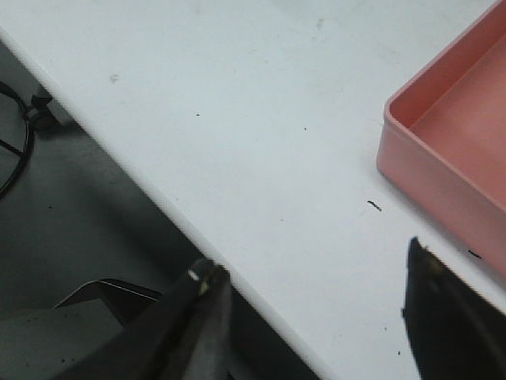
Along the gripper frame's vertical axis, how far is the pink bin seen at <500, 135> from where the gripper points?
down 2.8 in

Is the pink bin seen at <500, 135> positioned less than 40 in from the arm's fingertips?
yes

